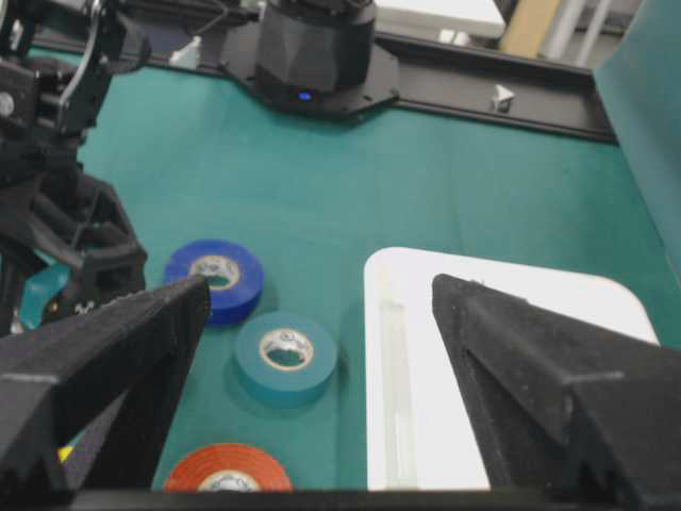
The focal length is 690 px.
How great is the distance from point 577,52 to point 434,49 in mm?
1860

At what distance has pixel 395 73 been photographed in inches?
30.95

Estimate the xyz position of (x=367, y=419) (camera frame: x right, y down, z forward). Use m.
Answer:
(0.019, 0.092, 0.410)

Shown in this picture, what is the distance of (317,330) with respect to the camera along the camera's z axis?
482 mm

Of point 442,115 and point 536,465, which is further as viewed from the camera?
point 442,115

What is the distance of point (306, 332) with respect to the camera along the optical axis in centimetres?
47.9

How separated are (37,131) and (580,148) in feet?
2.036

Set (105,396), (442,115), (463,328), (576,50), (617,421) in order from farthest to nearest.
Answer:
(576,50)
(442,115)
(463,328)
(105,396)
(617,421)

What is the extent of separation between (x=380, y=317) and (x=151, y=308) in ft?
1.191

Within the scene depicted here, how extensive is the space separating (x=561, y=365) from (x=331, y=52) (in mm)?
646

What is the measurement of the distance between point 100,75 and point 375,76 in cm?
48.4

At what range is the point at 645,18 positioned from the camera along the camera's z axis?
76.0 cm

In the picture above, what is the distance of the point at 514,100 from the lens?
83.1 centimetres

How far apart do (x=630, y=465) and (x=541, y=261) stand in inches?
21.86

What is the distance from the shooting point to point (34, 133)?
32.2 centimetres

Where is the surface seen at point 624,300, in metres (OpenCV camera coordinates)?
(0.222, 0.027, 0.530)

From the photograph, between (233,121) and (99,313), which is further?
(233,121)

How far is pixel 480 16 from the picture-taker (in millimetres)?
1138

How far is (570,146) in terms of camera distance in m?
0.777

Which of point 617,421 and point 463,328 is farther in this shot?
point 463,328

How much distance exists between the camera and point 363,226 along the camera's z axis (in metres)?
0.602

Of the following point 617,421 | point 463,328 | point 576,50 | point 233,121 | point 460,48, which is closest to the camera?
point 617,421

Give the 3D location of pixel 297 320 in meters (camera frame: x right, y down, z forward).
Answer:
(-0.027, 0.039, 0.486)
